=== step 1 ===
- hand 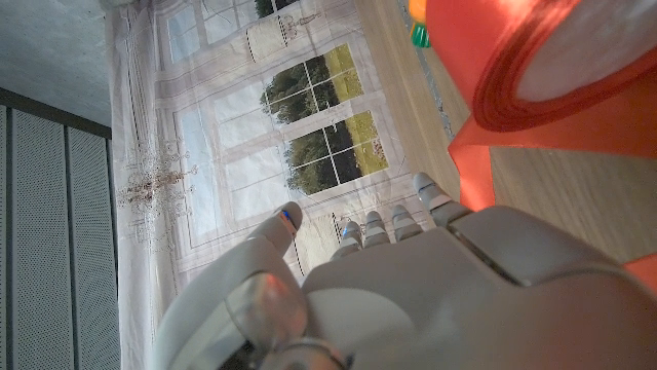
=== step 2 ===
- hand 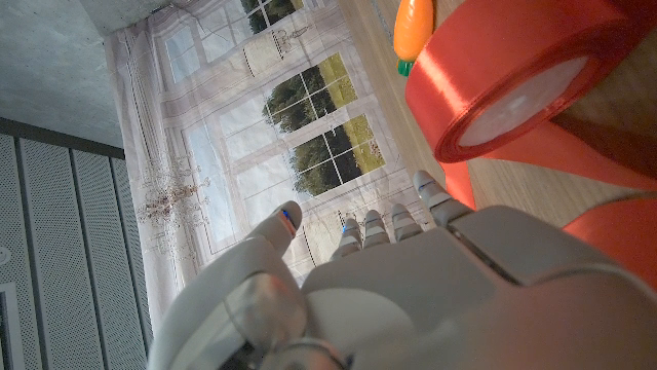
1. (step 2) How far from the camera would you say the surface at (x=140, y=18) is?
around 35.0 inches
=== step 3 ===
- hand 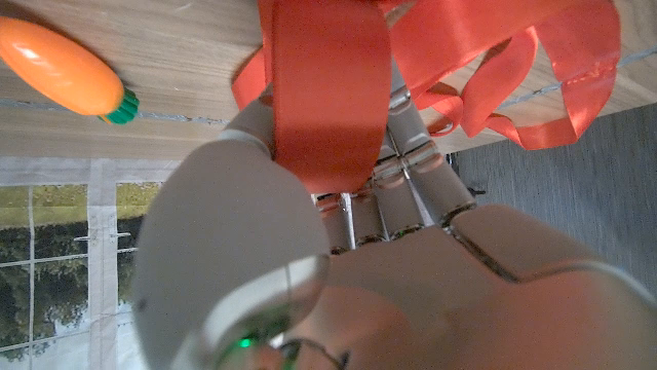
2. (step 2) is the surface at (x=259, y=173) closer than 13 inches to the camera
no
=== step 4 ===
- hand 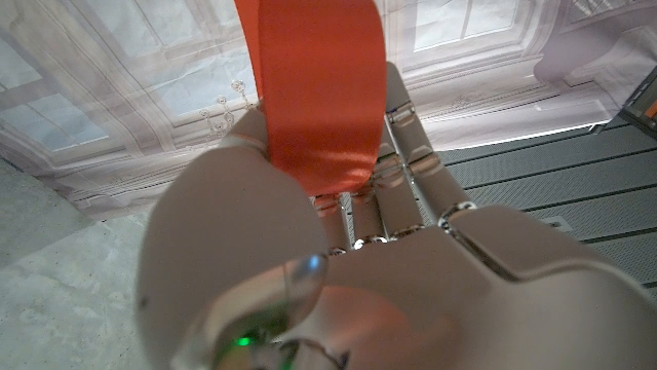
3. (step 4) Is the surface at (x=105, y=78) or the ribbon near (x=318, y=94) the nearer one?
the ribbon near (x=318, y=94)
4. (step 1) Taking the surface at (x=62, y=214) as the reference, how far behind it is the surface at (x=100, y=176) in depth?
around 8.1 inches
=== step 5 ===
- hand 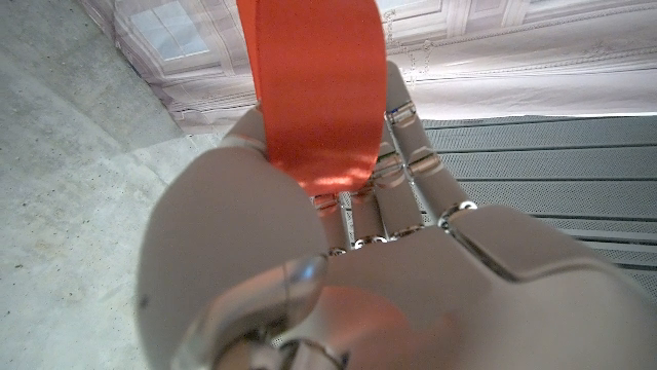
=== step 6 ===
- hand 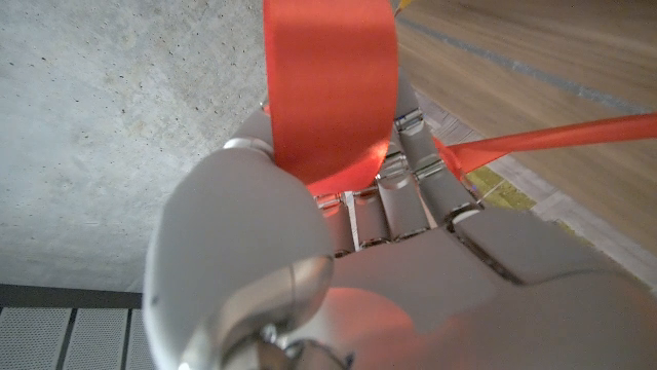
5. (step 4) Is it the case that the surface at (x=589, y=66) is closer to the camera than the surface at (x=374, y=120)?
no
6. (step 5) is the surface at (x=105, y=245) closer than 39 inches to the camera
yes
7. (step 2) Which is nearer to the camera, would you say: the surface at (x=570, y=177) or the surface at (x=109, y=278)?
the surface at (x=570, y=177)
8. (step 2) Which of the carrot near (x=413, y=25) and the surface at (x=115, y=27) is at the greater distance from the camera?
the surface at (x=115, y=27)
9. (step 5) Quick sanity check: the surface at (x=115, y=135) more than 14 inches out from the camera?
yes
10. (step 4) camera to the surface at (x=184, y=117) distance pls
around 20.8 inches
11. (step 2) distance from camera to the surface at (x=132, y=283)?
around 49.8 inches
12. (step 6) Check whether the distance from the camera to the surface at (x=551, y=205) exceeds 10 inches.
yes
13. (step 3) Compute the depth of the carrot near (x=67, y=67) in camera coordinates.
around 5.7 inches
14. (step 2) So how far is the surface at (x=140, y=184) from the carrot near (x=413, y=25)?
around 34.3 inches
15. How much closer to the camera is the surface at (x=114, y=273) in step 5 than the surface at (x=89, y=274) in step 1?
15.9 inches
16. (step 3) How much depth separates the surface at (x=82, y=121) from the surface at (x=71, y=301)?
around 5.6 inches
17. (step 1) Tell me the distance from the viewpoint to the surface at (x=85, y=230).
around 45.5 inches
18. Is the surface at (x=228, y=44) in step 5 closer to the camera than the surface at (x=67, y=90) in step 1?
yes
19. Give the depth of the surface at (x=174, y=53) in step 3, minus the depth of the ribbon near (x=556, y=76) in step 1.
3.7 inches
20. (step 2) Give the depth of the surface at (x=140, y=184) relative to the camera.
around 29.3 inches
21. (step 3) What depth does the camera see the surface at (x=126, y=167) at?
around 18.4 inches
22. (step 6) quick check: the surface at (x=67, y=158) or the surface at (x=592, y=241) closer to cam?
the surface at (x=592, y=241)
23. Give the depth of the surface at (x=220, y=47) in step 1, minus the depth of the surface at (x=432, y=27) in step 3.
22.8 inches
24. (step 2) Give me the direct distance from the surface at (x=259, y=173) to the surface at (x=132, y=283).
around 46.4 inches
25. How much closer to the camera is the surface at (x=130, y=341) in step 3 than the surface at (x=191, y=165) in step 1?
8.3 inches
